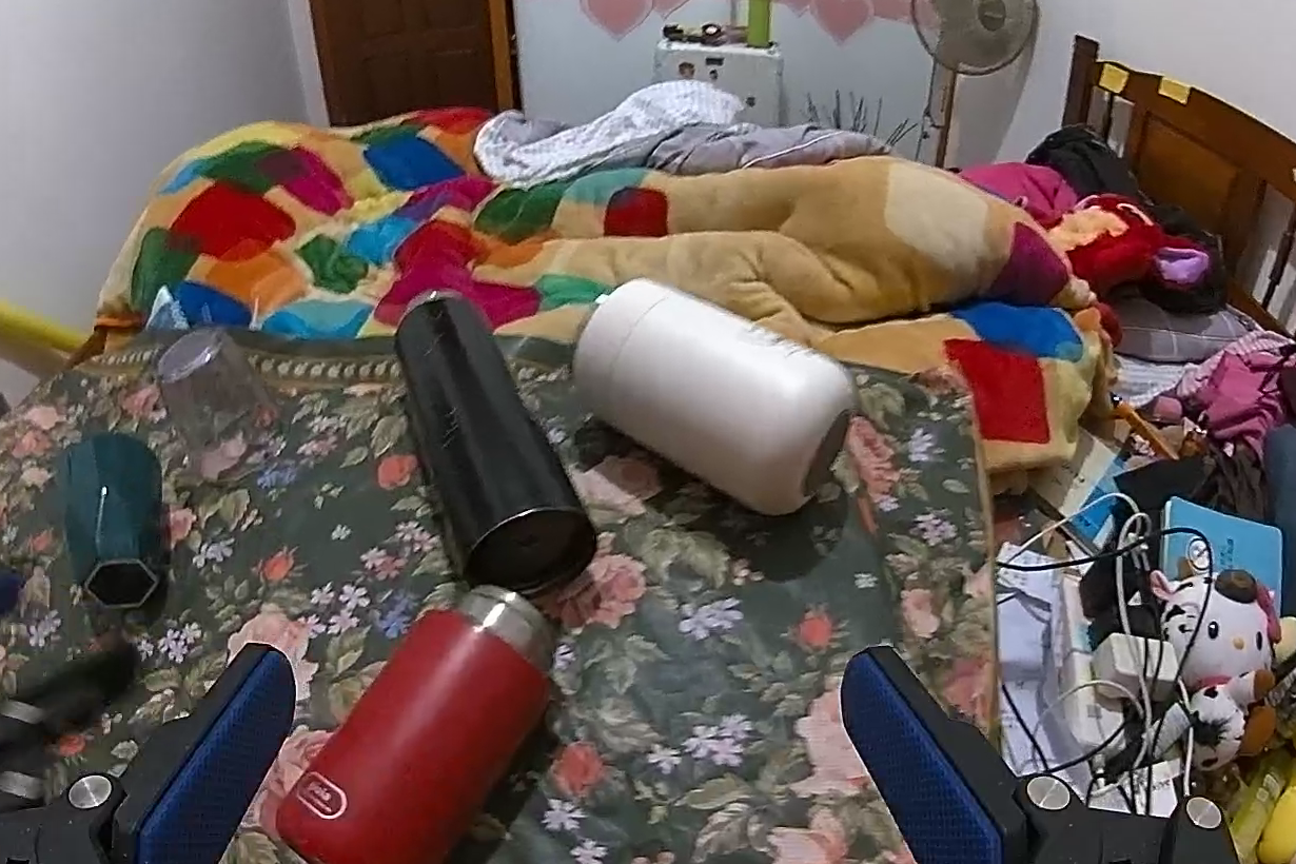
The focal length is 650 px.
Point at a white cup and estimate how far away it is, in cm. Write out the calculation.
Position in the image: (712, 389)
Endpoints: (676, 466), (743, 319)
Apparent size = √((743 − 676)² + (466 − 319)²) = 162 px
Physical size ≈ 7.8 cm
Distance from the camera = focal length × physical size / apparent size = 650 × 7.8 / 162 = 31.3 cm
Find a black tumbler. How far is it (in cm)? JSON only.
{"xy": [492, 459], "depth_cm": 28.1}
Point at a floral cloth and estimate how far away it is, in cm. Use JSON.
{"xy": [688, 785], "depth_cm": 23.0}
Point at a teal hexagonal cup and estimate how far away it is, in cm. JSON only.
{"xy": [116, 519], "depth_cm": 28.8}
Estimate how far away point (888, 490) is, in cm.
37.5
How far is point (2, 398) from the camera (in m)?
1.045
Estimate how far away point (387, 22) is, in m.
2.163
